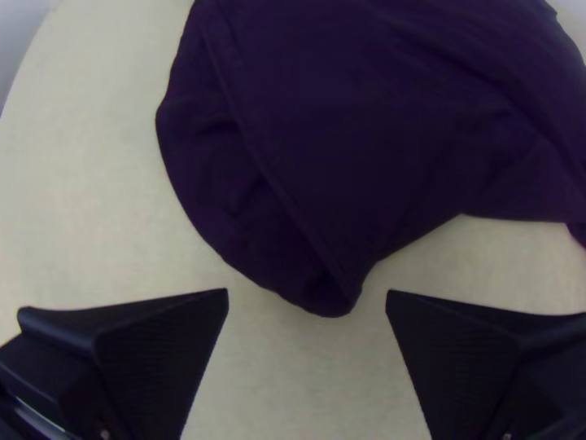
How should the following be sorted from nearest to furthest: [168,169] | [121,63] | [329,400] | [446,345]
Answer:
[446,345], [329,400], [168,169], [121,63]

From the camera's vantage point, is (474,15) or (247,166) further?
(474,15)

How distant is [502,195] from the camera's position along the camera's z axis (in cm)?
17.2

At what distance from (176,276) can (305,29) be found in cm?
20.9

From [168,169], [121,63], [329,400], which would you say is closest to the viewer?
[329,400]

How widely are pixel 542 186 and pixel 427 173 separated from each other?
0.128m

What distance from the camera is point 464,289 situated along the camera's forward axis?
16.5 centimetres

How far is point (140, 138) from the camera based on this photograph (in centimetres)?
18.3

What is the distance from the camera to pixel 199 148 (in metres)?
0.171

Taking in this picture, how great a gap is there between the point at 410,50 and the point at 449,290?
0.190 m

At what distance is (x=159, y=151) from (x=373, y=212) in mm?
151

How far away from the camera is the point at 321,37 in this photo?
18.9 cm

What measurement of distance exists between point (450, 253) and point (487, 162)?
79 mm

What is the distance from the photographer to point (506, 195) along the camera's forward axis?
173 millimetres

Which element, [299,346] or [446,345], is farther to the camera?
[299,346]

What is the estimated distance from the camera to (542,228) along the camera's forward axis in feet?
0.568

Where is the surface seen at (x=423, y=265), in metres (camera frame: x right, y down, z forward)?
(0.085, 0.030, 0.168)

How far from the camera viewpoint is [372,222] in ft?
0.528

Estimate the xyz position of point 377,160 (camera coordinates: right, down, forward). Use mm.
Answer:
(52, -37, 165)

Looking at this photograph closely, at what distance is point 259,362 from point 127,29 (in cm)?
33.0

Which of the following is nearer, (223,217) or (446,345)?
(446,345)

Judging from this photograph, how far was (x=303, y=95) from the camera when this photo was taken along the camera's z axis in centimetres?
17.7

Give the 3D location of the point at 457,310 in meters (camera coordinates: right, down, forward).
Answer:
(0.045, 0.024, 0.064)
